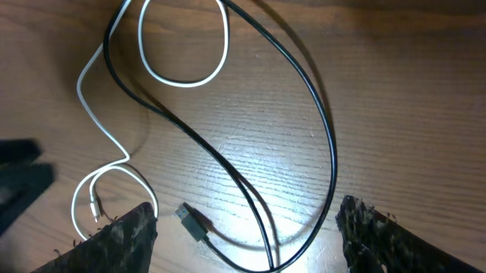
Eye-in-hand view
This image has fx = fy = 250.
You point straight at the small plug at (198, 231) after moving 4cm to the left and 12cm down.
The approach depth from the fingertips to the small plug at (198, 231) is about 12cm.
